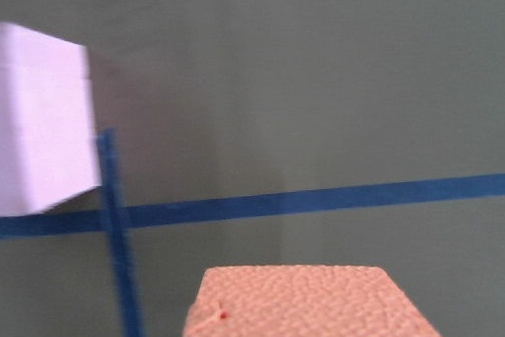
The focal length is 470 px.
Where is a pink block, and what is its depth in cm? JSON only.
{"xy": [255, 313], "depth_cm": 9.4}
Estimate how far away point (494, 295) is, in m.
0.211
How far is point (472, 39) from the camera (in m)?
0.207
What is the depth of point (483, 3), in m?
0.206
